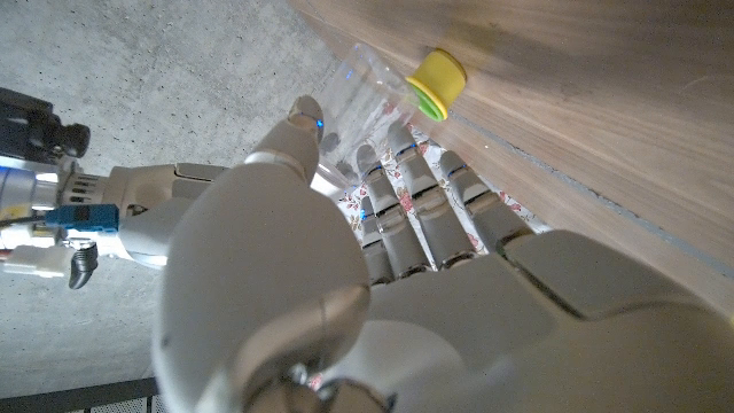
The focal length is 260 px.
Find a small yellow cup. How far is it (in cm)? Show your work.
Position in the image: (436, 84)
Endpoints: (419, 66), (454, 99)
Apparent size = sqrt((454 - 419)^2 + (99 - 66)^2) = 48 px
Actual size: about 4.2 cm
Depth = focal length * actual size / apparent size = 260 * 4.2 / 48 = 22.8 cm
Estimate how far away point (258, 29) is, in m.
0.646
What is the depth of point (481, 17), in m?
0.157
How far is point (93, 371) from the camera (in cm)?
102.7
